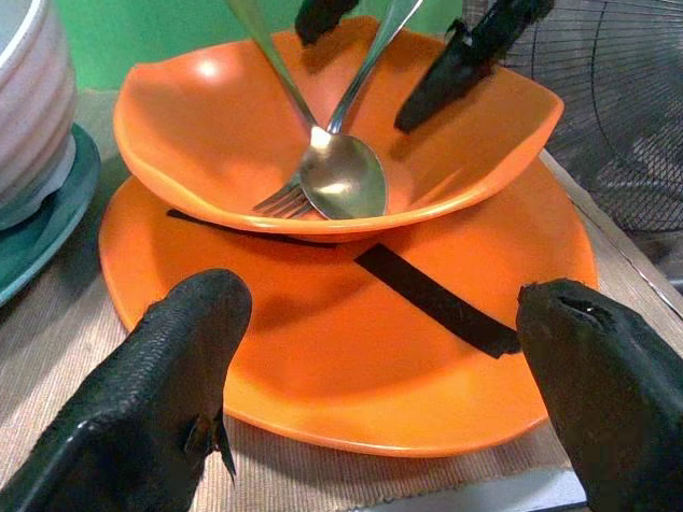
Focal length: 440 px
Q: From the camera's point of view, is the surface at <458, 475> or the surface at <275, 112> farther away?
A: Probably the surface at <275, 112>.
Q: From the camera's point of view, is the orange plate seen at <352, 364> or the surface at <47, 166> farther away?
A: Probably the surface at <47, 166>.
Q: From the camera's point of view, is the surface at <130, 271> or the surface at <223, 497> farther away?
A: Probably the surface at <130, 271>.
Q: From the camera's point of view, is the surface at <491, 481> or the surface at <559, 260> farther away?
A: Probably the surface at <559, 260>.
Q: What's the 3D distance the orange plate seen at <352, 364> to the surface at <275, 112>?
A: Roughly 5.8 inches in a straight line.
